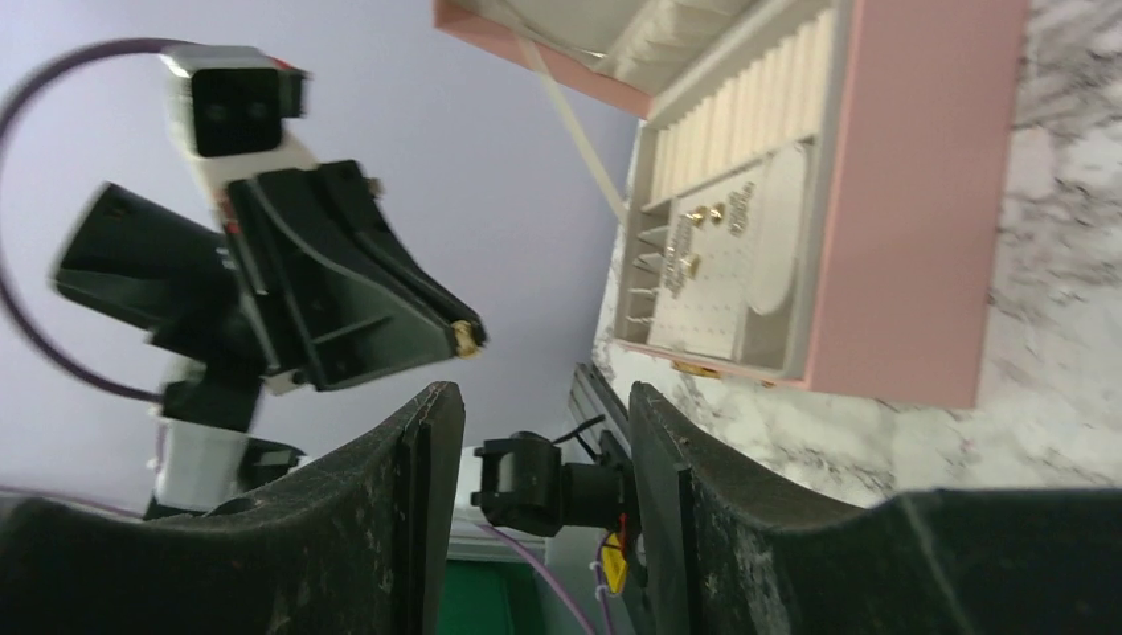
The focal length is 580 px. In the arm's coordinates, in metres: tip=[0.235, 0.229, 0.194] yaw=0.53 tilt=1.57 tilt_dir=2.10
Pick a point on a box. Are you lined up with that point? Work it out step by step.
Box: pixel (823, 106)
Spot straight below the gripper: (1084, 475)
Offset right in the image ≈ 0.042 m (measured in the arm's xy plane; from this camera angle, the point appears left of the landing spot)
Offset up in the image ≈ 0.118 m
Image right, in the arm's axes = (cos(yaw), sin(yaw)) = (cos(0.53), sin(0.53)) = (0.863, 0.506)
Image up, in the arm's axes = (-sin(yaw), cos(yaw)) = (-0.506, 0.863)
Move = offset right × image right + offset up × image up = 0.042 × (0.863, 0.506) + 0.118 × (-0.506, 0.863) = (-0.023, 0.123) m
Goal = tip + move = (0.235, 0.229) + (-0.023, 0.123) = (0.212, 0.352) m
Length of the move = √((-0.023)² + 0.123²) = 0.125 m
Lined up (within 0.02 m)? 0.125 ≥ 0.02, so no
